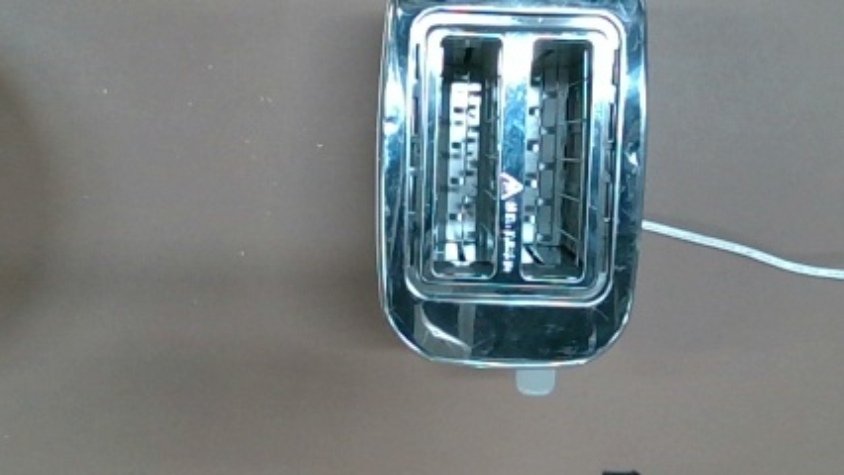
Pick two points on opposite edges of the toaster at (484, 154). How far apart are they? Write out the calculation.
Real size ≈ 15.4 cm
Edges: (377, 151), (644, 160)
Apparent size = √((644 - 377)² + (160 - 151)²) = 267 px
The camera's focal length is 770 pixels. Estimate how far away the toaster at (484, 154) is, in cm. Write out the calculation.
Depth = focal length · real size / apparent size = 770 · 15.4 / 267 = 44.4 cm
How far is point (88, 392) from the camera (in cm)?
64.4
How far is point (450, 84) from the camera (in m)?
0.54
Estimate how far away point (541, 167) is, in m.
0.53
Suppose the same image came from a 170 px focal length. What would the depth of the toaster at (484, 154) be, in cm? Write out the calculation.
Depth = focal length · real size / apparent size = 170 · 15.4 / 267 = 9.8 cm
